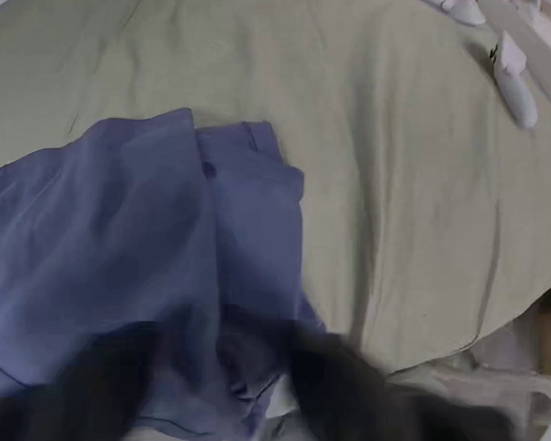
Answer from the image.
The spot at pixel column 329, row 216 is how far from the camera?
[A] 16.8 cm [B] 7.8 cm
Answer:
A
What's the range from the camera to the spot at pixel column 364, row 38?
[A] 42.1 cm [B] 24.0 cm
Answer:
B
What distance separates the spot at pixel column 398, row 220 from the camera?
[A] 33.2 cm [B] 17.0 cm
Answer:
B
Estimate how far from the lens the spot at pixel column 362, row 260 is.
[A] 16.0 cm [B] 27.2 cm
Answer:
A
How far is the spot at pixel column 364, row 38 located from the spot at pixel column 398, row 220?
[A] 13.8 cm [B] 28.9 cm [C] 41.8 cm [D] 19.9 cm
Answer:
D
